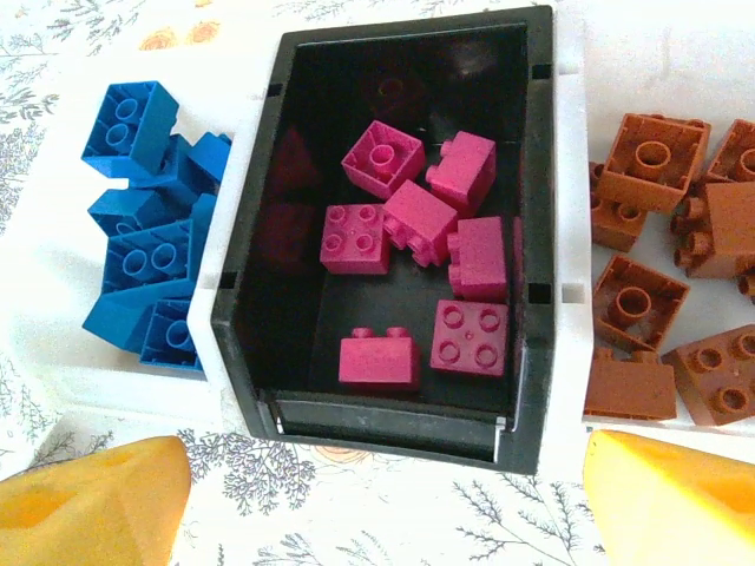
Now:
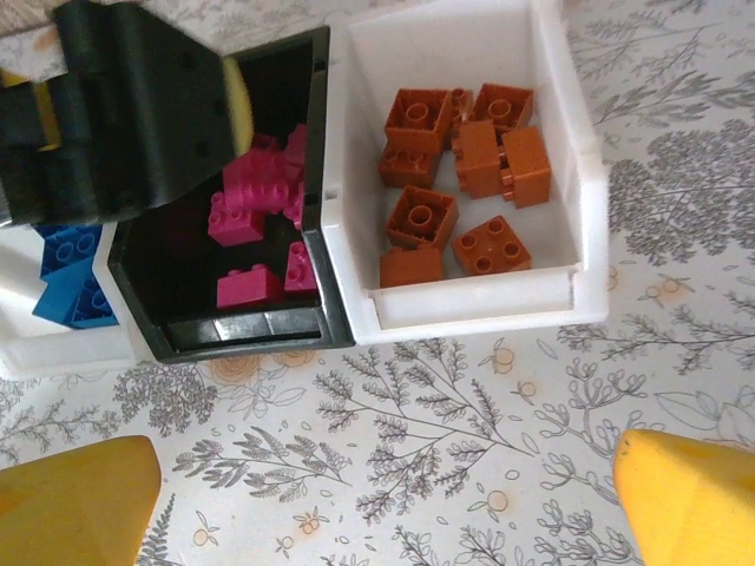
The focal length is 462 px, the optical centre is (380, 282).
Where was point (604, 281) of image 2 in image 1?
out of view
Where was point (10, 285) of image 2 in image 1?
[58, 292]
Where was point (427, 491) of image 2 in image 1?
out of view
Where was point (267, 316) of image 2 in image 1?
[420, 418]
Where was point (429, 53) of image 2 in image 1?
[680, 68]
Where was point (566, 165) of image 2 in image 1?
out of view
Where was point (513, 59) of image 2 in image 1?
out of view
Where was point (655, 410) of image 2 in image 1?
out of view
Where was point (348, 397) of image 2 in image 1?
[497, 521]
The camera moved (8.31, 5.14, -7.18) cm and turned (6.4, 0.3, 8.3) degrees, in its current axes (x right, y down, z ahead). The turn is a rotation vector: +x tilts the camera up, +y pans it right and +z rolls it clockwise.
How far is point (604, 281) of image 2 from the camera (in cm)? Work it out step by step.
Match in image 1: out of view, so can't triangulate
Depth by eye: about 19.8 cm
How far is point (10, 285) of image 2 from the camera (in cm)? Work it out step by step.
Match in image 1: (58, 292)
Lens distortion: small
Without the rotation = (58, 292) rotated by (-6.4, -0.3, -8.3) degrees = (58, 392)
Shift in y = 392 - 285 = 107 px
Pixels from centre = 392 - 282 = 110 px
Depth = (focal length * move down - pixels from centre * move ahead) / shift = (462 * 5.14 - 110 * (-7.18)) / 107 = (2374.68 - (-789.8)) / 107 = 3164.48 / 107 = 29.6 cm
